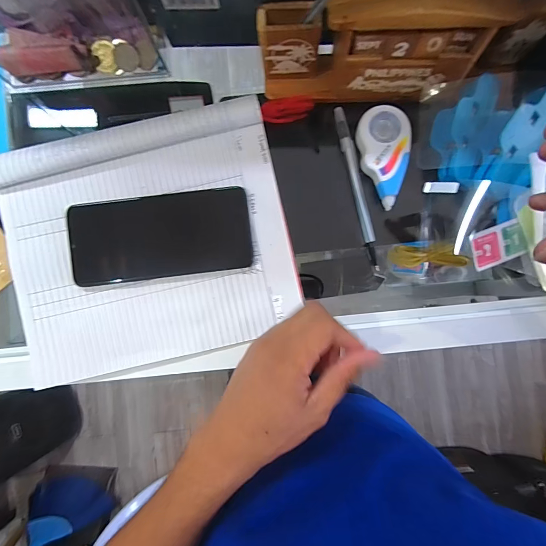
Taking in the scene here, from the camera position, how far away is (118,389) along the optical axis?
133.5 centimetres

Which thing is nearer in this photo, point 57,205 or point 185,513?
point 185,513

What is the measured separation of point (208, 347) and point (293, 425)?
10.9cm

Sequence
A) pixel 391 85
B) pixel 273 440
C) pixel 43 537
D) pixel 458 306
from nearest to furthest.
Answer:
pixel 273 440
pixel 391 85
pixel 458 306
pixel 43 537

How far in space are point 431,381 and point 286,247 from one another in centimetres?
129.9

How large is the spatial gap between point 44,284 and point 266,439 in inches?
9.37

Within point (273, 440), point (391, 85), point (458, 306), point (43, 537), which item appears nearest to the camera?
point (273, 440)

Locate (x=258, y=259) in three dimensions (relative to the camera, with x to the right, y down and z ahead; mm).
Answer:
(-14, -12, 302)

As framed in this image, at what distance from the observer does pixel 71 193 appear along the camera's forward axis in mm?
304

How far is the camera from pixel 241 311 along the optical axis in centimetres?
30.0

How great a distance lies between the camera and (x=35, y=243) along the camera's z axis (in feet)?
0.979

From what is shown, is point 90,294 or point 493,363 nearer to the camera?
point 90,294

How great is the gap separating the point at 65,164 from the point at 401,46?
301 mm

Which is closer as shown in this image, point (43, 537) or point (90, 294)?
point (90, 294)

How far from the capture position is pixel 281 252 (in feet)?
0.988

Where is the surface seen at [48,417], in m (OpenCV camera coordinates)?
(-0.802, 0.518, 1.161)

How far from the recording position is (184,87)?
36.6 cm

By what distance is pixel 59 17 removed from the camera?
11.35 inches

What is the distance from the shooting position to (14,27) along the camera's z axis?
0.950 ft

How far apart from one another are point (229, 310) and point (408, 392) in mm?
1263

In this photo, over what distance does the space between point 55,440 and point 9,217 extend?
1.305m

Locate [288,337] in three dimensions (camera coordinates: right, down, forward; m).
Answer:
(0.011, 0.046, 0.231)

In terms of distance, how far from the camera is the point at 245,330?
298 mm
